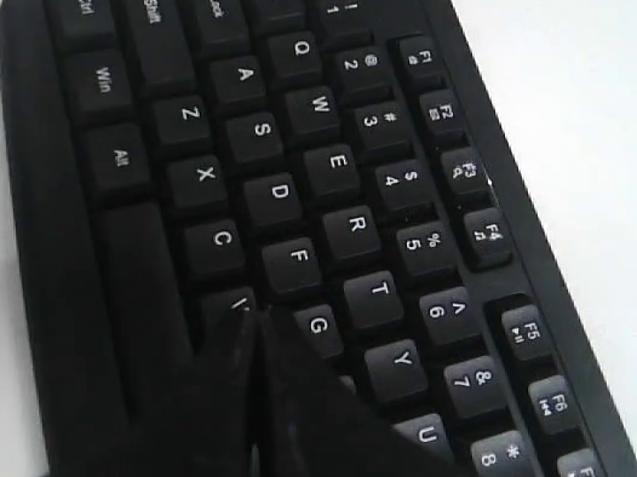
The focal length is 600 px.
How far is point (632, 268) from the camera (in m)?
0.200
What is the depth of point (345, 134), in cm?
17.6
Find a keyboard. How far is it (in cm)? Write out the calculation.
Location: (247, 127)
Edge pixels: (23, 285), (541, 226)
Span in pixels = √((541 − 23)² + (285 − 226)²) = 521 px
Physical span ≈ 14.6 cm
Depth = focal length × physical span ÷ span in pixels = 600 × 14.6 ÷ 521 = 16.8 cm
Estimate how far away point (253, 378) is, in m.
0.098
